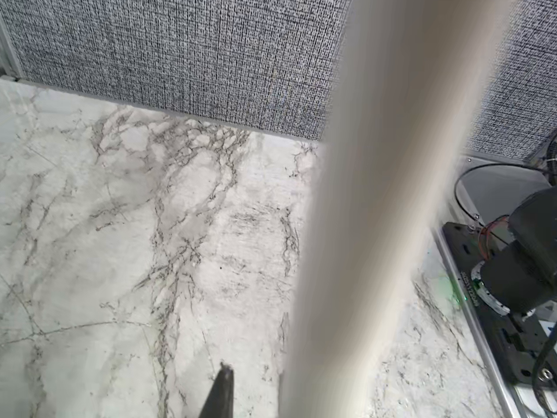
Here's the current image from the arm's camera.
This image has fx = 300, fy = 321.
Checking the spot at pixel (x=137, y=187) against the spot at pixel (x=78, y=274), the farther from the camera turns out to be the spot at pixel (x=137, y=187).
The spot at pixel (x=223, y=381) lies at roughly 80 mm from the camera.
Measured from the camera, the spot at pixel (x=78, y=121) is 400 mm away.
